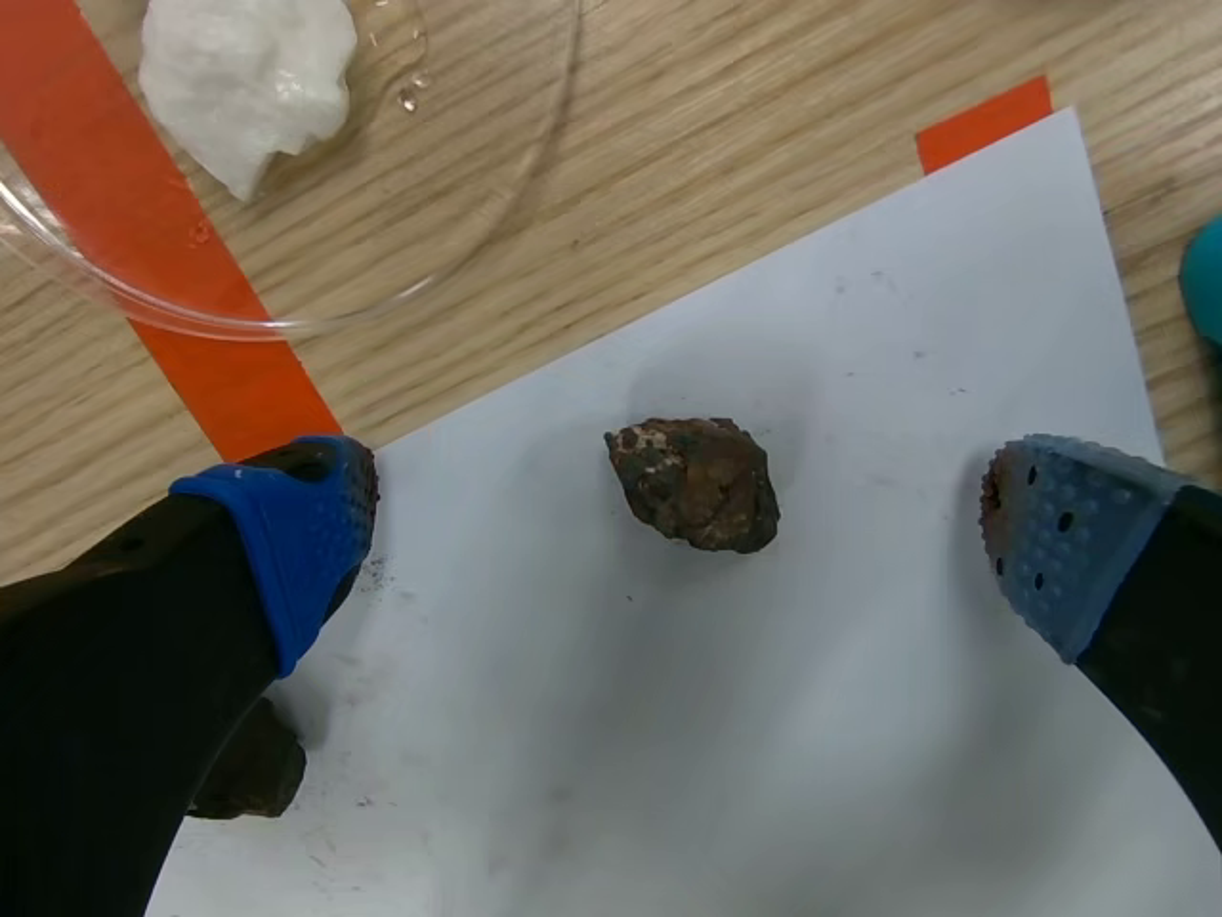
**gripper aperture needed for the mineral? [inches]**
0.8

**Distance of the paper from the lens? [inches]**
5.5

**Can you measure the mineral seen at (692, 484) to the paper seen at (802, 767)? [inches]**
2.8

